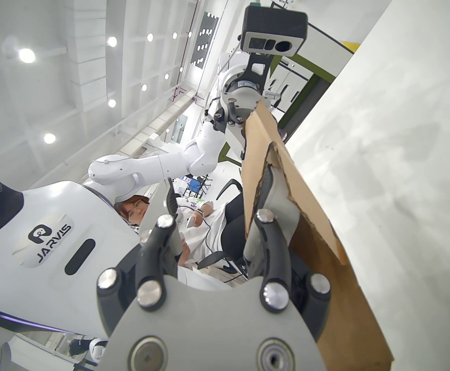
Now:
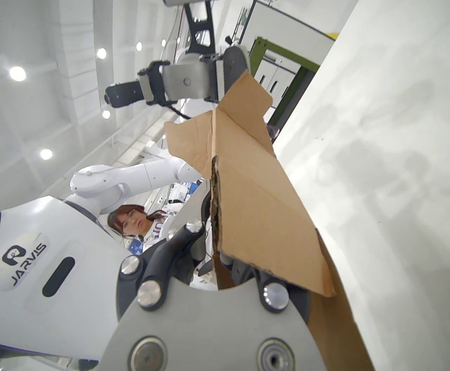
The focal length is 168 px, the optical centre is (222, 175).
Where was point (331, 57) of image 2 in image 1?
[347, 72]
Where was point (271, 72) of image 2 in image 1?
[282, 76]
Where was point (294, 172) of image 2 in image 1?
[302, 176]
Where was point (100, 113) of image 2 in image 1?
[106, 101]
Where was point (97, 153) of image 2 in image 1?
[100, 140]
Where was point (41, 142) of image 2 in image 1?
[45, 126]
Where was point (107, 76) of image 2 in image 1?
[116, 64]
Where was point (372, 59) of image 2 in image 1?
[386, 80]
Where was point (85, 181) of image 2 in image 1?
[103, 169]
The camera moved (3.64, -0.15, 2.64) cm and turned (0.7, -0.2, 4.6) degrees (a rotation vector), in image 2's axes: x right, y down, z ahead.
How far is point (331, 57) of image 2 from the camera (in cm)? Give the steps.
Same point in image 1: (347, 72)
Lens distortion: too large to triangulate
Depth by eye ≈ 37.0 cm
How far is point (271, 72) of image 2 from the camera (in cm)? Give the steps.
Same point in image 1: (282, 76)
Lens distortion: small
Without the rotation = (282, 76) rotated by (-0.7, 0.2, -4.6) degrees = (274, 74)
Disparity in x = 274 - 271 = 3 px, too small to triangulate
Depth by eye ≈ 129.7 cm
